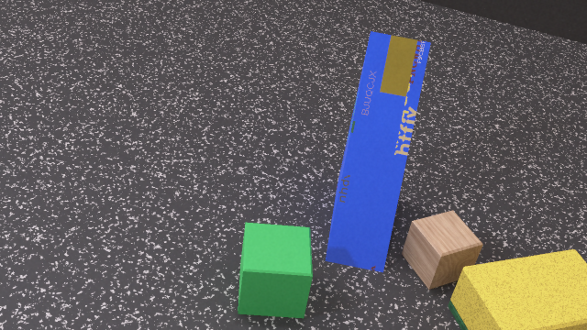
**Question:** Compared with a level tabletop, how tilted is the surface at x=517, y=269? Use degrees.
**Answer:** 0°

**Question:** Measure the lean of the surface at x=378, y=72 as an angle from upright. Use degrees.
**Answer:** 33°

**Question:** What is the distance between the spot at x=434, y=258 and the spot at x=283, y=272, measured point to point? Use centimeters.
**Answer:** 11 cm

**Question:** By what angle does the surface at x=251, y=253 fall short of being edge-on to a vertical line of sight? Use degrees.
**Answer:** 90°

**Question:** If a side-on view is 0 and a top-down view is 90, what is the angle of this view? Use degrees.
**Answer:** 39°

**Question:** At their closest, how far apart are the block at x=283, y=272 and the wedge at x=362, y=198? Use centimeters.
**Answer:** 2 cm

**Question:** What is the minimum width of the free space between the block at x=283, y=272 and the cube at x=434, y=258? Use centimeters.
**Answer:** 8 cm

